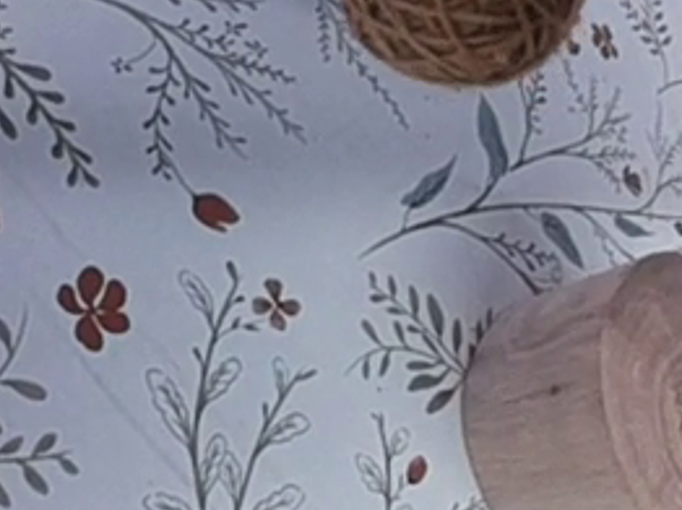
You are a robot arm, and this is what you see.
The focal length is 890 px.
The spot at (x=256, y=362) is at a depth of 20.4 cm.
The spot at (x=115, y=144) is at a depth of 19.8 cm.
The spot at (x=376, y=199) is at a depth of 23.9 cm.
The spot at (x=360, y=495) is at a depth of 21.0 cm.
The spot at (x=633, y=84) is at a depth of 33.8 cm.
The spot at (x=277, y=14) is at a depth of 23.7 cm.
